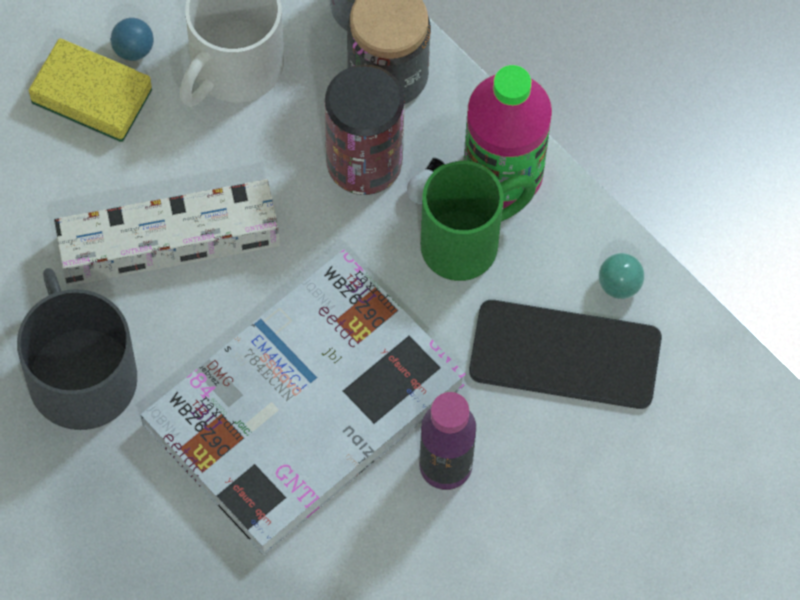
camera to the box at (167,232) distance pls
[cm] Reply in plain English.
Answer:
Estimated at 241cm.
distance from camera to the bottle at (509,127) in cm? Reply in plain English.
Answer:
The camera is 235cm from the bottle at (509,127).
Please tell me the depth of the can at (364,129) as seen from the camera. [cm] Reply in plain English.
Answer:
It's 236cm away.
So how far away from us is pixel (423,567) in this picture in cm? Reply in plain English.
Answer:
234cm.
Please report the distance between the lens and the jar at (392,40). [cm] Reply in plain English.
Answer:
241cm from the camera.
